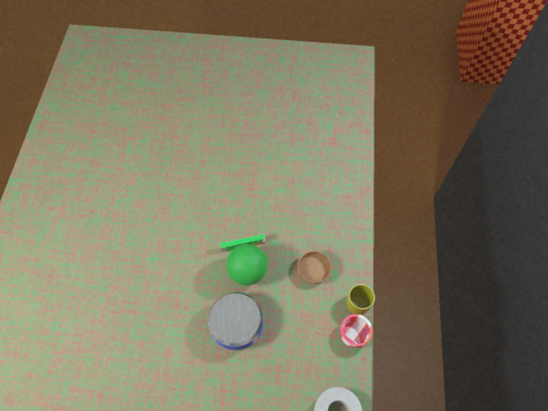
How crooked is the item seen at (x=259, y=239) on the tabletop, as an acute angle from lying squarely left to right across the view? 13°
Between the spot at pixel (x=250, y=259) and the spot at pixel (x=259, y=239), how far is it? 71 mm
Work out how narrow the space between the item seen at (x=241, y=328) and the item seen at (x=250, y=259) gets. 13 mm
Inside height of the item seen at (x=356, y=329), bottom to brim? 21 mm
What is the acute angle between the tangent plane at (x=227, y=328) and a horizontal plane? 0°
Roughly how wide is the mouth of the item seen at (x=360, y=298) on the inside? 38 mm
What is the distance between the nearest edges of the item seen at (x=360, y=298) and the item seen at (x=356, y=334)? 6 mm
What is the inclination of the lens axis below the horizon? 62°
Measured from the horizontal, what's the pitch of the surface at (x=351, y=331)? 0°
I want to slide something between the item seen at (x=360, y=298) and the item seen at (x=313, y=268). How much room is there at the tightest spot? 43 mm
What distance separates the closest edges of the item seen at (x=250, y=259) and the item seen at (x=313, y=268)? 51 mm
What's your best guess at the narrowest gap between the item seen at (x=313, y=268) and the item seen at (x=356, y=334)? 70 mm
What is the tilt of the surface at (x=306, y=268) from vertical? 90°
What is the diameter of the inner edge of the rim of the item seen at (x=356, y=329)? 42 mm
